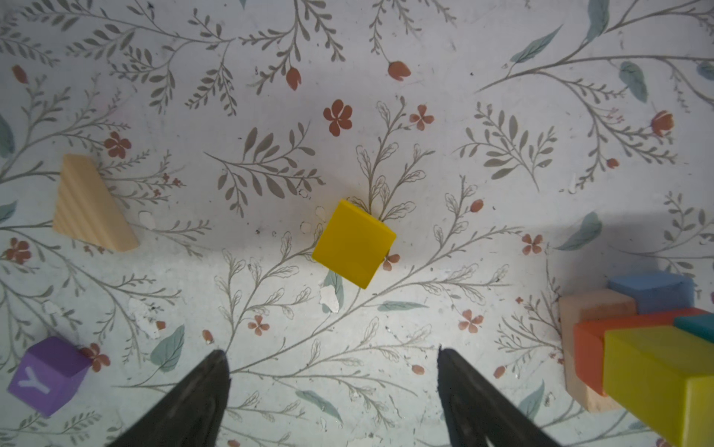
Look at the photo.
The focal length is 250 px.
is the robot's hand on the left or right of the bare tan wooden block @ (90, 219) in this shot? right
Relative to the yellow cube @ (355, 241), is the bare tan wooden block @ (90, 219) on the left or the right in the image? left
